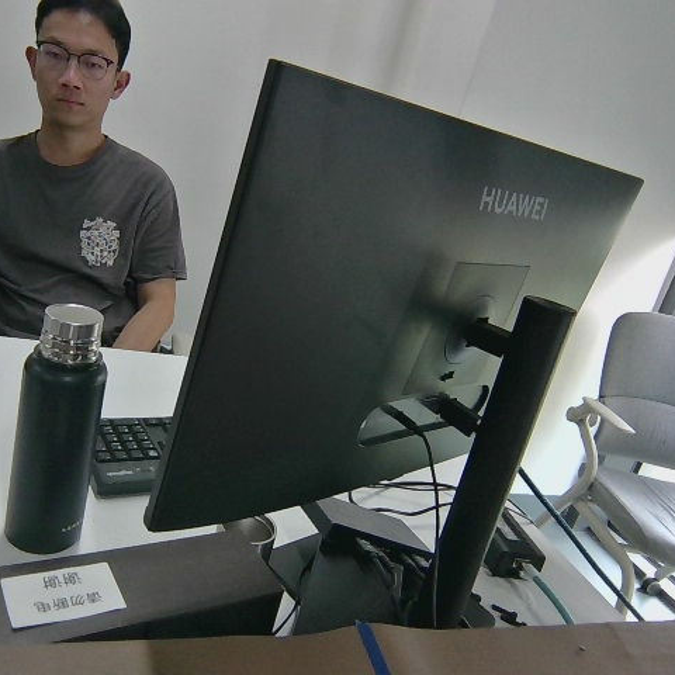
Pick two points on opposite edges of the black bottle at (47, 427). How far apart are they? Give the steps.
Real span ~ 6.5 cm
Endpoints: (18, 424), (94, 433)
Apparent span = sqrt((94 - 18)**2 + (433 - 424)**2) = 77 px
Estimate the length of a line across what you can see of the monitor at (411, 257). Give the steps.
Real span ~ 31.1 cm
Endpoints: (335, 494), (456, 119)
Apparent span = sqrt((456 - 335)**2 + (494 - 119)**2) = 394 px
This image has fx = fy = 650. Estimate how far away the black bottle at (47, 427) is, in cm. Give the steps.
Depth = focal length * real span / apparent span = 650 * 6.5 / 77 = 54.9 cm
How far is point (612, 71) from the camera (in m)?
1.724
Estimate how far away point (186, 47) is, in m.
2.064
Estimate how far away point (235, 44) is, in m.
2.100
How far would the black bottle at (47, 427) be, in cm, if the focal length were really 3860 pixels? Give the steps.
Depth = focal length * real span / apparent span = 3860 * 6.5 / 77 = 325.8 cm
